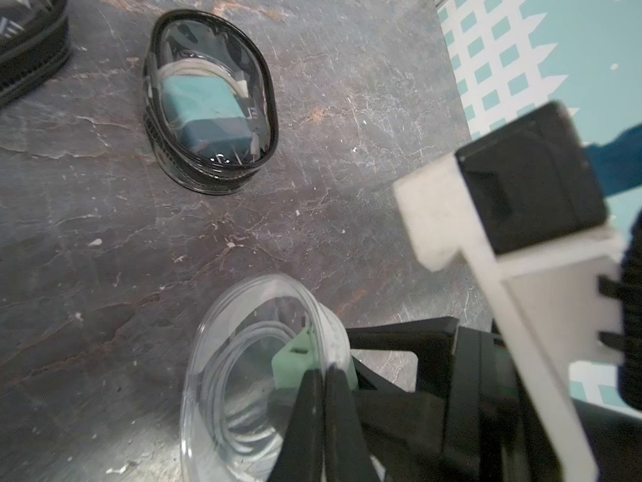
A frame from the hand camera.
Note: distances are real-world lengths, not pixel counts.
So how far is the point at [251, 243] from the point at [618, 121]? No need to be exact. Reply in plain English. Measured in 3D, the distance from the point at [251, 243] to the point at [618, 121] is 603 mm.
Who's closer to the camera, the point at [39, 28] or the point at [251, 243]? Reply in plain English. Comparing the point at [39, 28] and the point at [251, 243], the smaller distance from the camera belongs to the point at [39, 28].
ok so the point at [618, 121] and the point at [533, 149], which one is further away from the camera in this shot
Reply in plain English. Looking at the point at [618, 121] and the point at [533, 149], the one further back is the point at [618, 121].
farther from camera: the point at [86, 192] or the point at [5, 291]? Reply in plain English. Of the point at [86, 192] and the point at [5, 291], the camera is farther from the point at [86, 192].
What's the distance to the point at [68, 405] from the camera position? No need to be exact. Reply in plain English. Looking through the camera, the point at [68, 405] is about 125 mm away.
